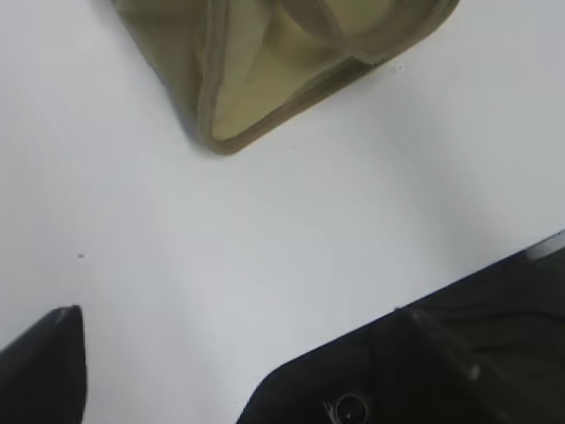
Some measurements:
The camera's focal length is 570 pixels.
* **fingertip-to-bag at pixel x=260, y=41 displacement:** right 1.5 cm, up 4.2 cm, forward 24.4 cm
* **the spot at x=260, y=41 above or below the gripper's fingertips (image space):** above
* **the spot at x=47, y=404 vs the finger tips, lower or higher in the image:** lower
